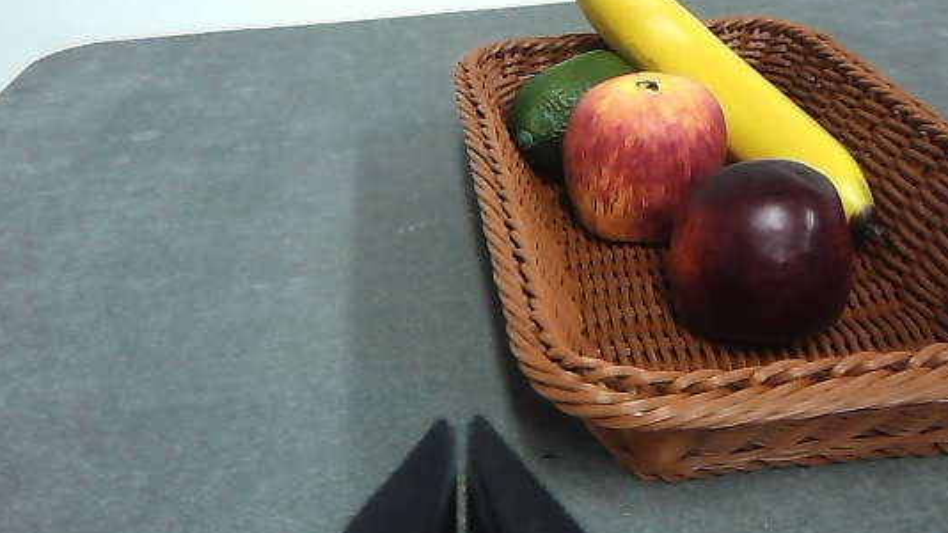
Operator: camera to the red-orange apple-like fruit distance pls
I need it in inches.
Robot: About 12.7 inches
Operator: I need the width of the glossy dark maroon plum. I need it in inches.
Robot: About 2.4 inches
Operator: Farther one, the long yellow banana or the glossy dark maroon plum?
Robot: The long yellow banana
